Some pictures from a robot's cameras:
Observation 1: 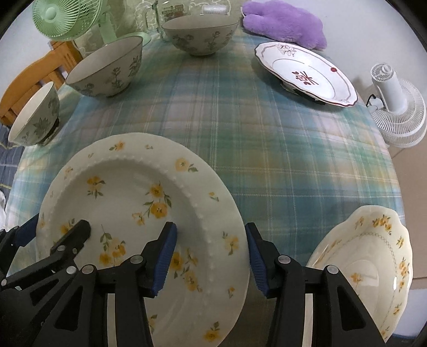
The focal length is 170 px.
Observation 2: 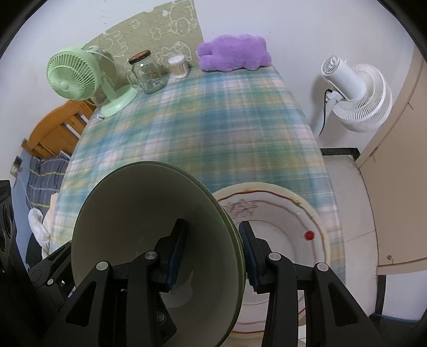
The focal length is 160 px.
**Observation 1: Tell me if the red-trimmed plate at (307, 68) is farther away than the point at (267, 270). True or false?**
true

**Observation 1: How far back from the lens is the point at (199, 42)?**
0.195 meters

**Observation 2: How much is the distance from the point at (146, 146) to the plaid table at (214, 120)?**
0.160 meters

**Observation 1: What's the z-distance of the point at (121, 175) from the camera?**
0.129 meters

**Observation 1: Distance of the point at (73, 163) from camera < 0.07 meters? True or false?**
false

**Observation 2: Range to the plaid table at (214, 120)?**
0.336 meters

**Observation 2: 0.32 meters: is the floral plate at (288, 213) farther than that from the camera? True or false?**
false

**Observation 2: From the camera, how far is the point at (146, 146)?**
0.341 meters

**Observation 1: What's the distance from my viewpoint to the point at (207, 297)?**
0.084 meters

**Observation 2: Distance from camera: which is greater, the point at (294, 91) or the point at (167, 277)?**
the point at (294, 91)

